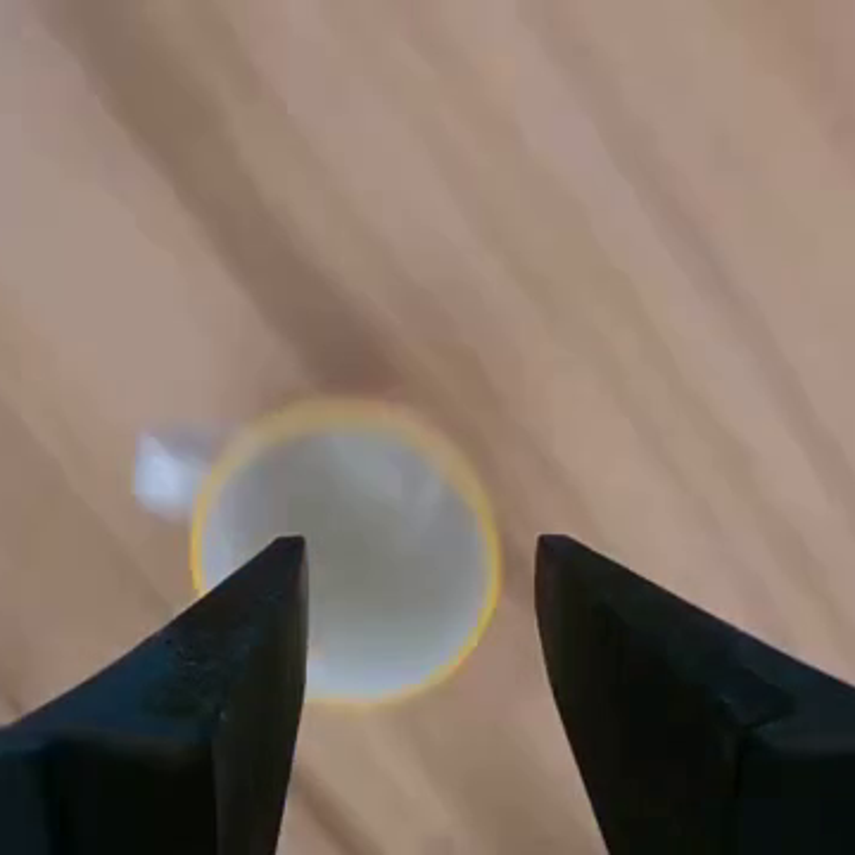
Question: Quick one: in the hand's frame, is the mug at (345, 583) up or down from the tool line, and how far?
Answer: Down by 6.1 cm

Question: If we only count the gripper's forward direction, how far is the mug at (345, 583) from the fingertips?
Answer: ~9.3 cm

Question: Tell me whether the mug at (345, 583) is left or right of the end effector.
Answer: Left

